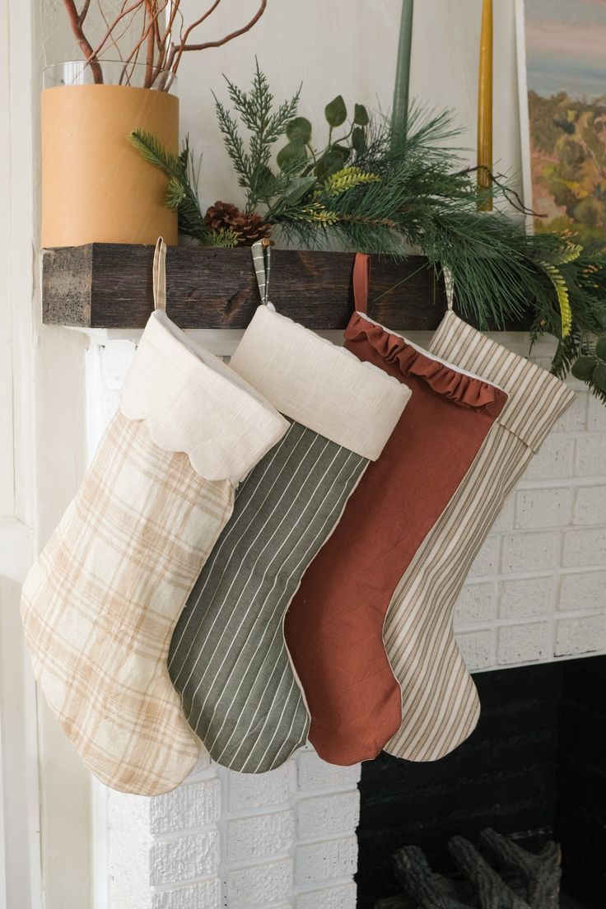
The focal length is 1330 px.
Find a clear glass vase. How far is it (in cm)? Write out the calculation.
Pixel: (108, 75)
Opposite edges: (44, 72), (176, 78)
Apparent size = √((176 - 44)² + (78 - 72)²) = 132 px
Physical size ≈ 13.6 cm
Distance = focal length × physical size / apparent size = 1330 × 13.6 / 132 = 137.0 cm
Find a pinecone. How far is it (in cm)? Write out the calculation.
Pixel: (237, 223)
Opposite edges: (207, 211), (268, 235)
Apparent size = √((268 - 207)² + (235 - 211)²) = 66 px
Physical size ≈ 7.0 cm
Distance = focal length × physical size / apparent size = 1330 × 7.0 / 66 = 141.1 cm
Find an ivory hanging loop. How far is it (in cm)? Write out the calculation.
Pixel: (160, 276)
Opposite edges: (160, 236), (160, 310)
Apparent size = 310 - 236 = 74 px
Physical size ≈ 7.4 cm
Distance = focal length × physical size / apparent size = 1330 × 7.4 / 74 = 133.0 cm
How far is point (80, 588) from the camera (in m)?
1.302
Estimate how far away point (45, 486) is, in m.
1.558
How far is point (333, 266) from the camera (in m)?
1.428
